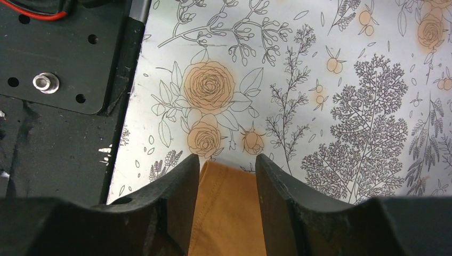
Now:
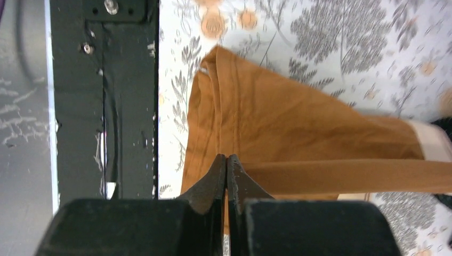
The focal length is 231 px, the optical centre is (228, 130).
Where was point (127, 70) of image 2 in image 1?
[57, 178]
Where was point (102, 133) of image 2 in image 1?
out of view
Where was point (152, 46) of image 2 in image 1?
[108, 149]
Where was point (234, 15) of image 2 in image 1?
[236, 134]
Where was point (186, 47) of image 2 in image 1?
[160, 161]
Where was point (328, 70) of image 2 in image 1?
hidden
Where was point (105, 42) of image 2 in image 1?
[25, 129]
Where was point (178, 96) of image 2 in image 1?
hidden
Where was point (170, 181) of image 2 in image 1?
out of view
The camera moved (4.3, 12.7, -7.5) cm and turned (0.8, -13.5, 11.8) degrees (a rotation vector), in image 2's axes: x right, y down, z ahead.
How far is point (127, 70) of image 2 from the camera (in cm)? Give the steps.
In image 1: (57, 178)
Lens distortion: small
Corrected for the turn = (57, 178) rotated by (-0.8, 13.5, -11.8) degrees = (141, 200)
Disparity in y = 200 − 70 = 130 px
Pixels from centre = 200 − 130 = 70 px
Depth = (focal length × move down − pixels from centre × move ahead) / disparity = (231 × 12.7 − 70 × (-7.5)) / 130 = (2933.7 − (-525)) / 130 = 3458.7 / 130 = 26.6 cm
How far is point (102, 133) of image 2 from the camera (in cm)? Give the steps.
In image 1: out of view, so can't triangulate
Depth ≈ 27.1 cm
